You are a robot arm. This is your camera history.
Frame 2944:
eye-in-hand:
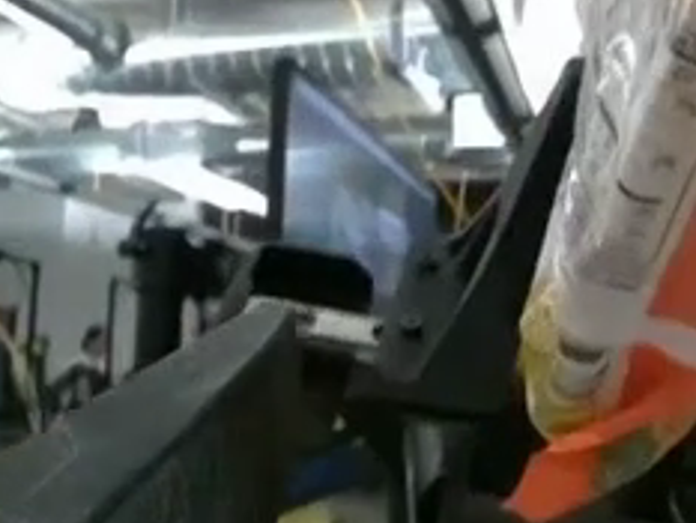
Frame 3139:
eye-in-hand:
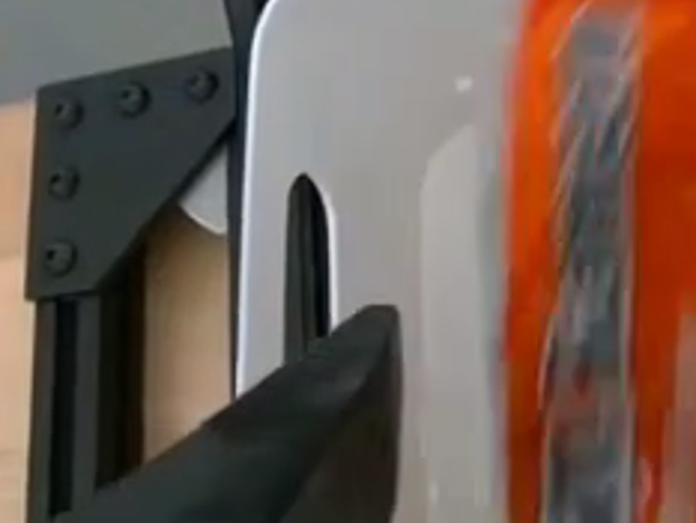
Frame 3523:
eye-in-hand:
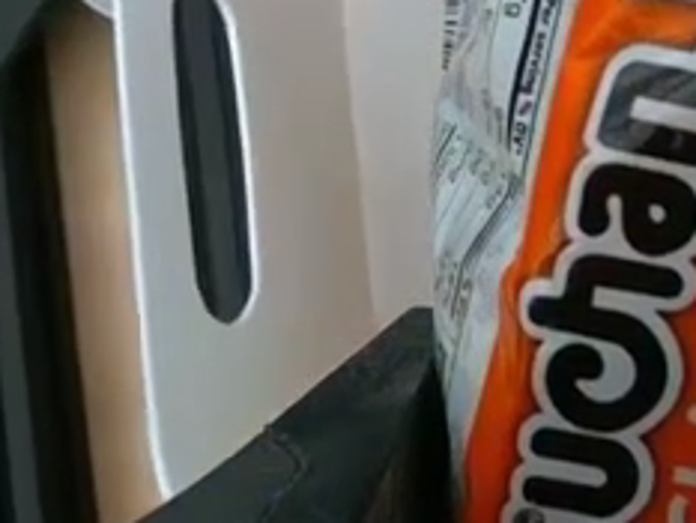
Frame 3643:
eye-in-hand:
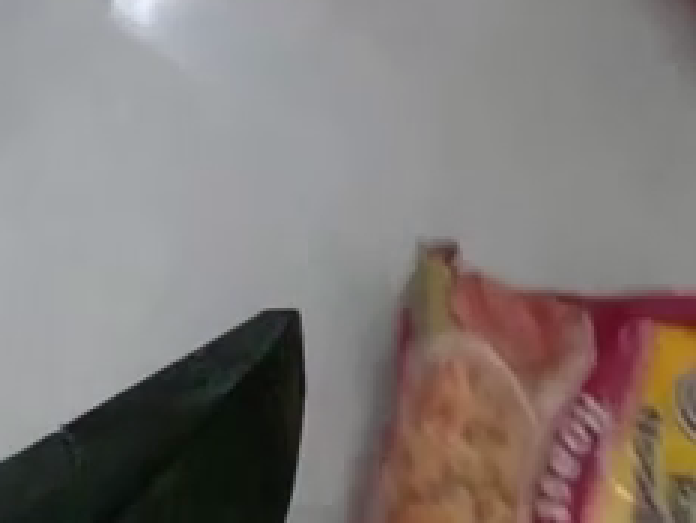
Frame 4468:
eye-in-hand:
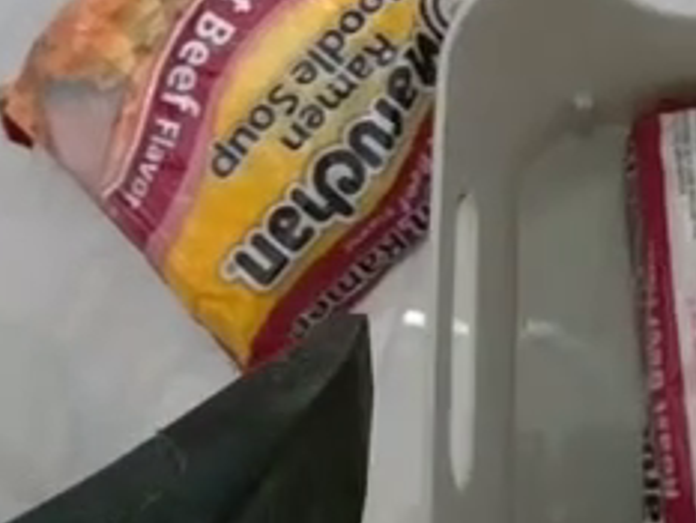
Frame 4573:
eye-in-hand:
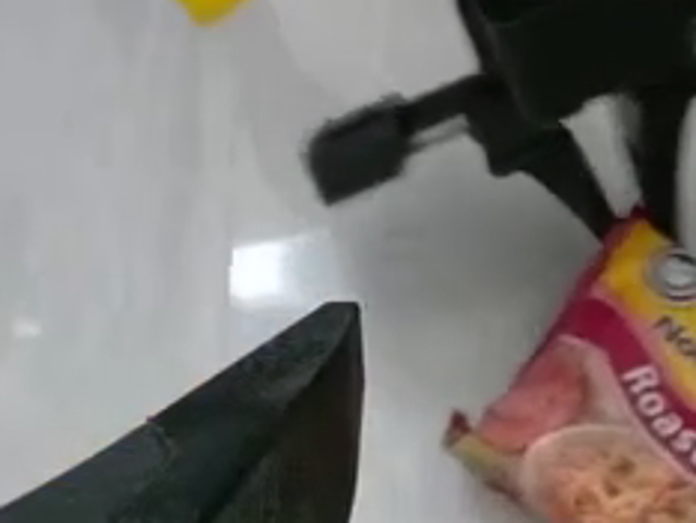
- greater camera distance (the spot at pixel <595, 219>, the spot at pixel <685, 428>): the spot at pixel <595, 219>
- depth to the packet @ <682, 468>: 26 centimetres
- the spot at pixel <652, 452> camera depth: 26 centimetres
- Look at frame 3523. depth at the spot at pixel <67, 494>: 24 centimetres
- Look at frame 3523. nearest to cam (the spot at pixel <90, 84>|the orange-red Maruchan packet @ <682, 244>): the orange-red Maruchan packet @ <682, 244>
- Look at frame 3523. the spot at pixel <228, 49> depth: 18 centimetres
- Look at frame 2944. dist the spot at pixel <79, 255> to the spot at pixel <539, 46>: 298 centimetres
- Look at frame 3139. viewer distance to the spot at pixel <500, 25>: 22 centimetres
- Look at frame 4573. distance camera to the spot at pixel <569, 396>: 28 centimetres
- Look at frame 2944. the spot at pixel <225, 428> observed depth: 9 centimetres
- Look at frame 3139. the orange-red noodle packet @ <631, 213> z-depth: 9 centimetres
